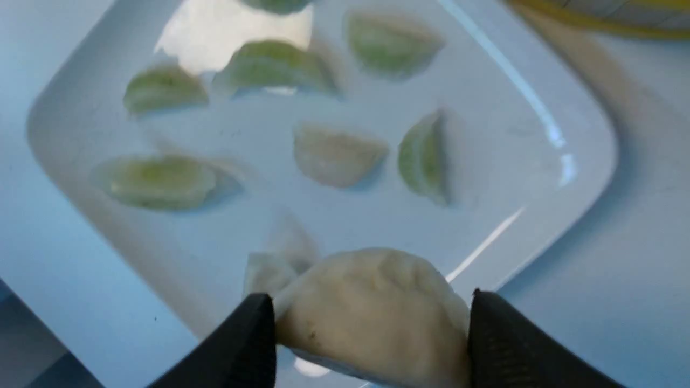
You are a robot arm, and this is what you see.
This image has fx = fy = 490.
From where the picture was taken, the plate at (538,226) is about 22 centimeters away.
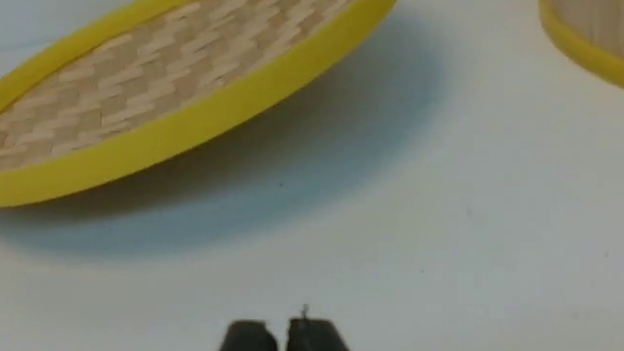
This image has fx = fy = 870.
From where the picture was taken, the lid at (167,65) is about 51 centimeters away.
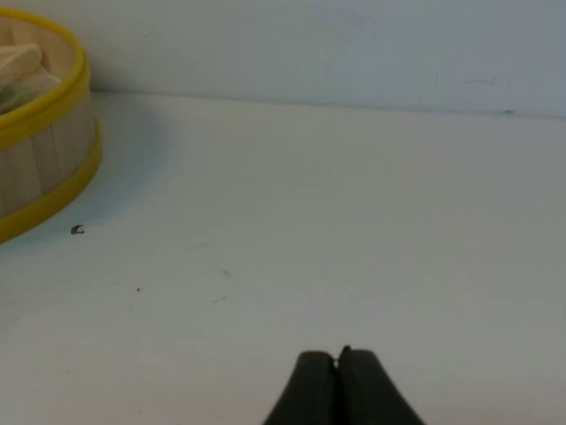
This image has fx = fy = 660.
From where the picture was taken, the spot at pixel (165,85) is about 57 centimeters away.
